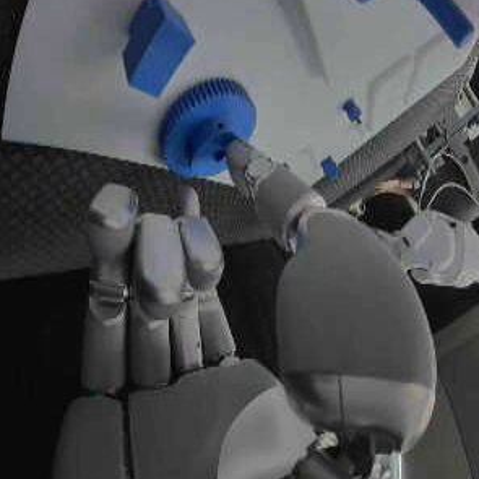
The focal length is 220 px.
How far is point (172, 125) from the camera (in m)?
0.102
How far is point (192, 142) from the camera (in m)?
0.111
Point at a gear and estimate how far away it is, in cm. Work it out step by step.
Pixel: (205, 129)
Opposite edges: (172, 169), (240, 84)
Size in the image = sqrt((240 - 172)**2 + (169 - 84)**2) = 109 px
True size ~ 5.5 cm
Distance = focal length * true size / size in the image = 220 * 5.5 / 109 = 11.1 cm
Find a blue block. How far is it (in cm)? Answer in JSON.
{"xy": [155, 41], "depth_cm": 5.0}
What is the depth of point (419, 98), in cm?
25.8
